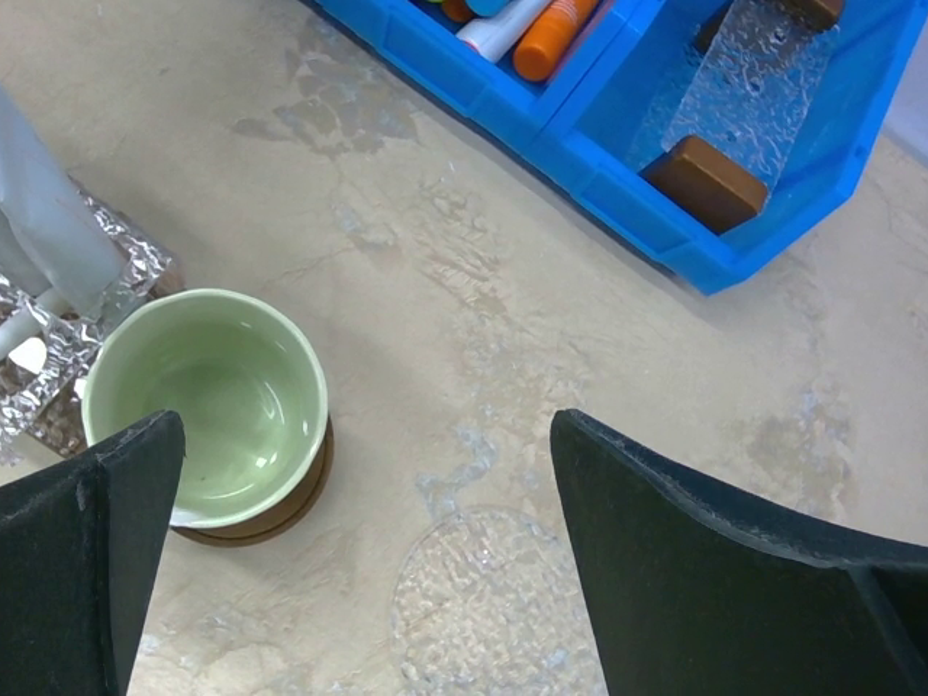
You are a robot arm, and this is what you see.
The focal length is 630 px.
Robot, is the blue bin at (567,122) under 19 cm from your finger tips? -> No.
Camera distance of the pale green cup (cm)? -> Relative to the camera, the pale green cup sits at a depth of 30.3 cm.
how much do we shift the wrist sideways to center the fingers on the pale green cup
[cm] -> The side offset from the fingertips to the pale green cup works out to 7.7 cm left.
